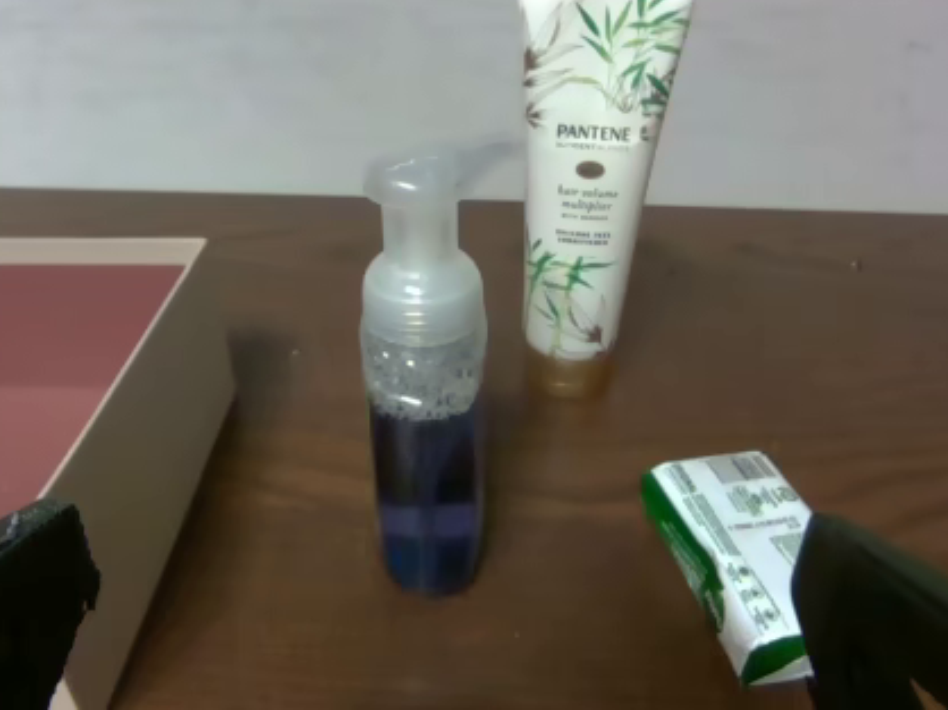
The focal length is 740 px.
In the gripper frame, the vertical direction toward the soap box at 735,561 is down.
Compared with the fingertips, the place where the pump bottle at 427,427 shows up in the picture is higher.
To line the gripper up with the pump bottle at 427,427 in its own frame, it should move 2 mm to the left and 67 mm down.
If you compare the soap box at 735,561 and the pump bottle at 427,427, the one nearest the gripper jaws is the pump bottle.
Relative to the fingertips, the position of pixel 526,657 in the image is lower.
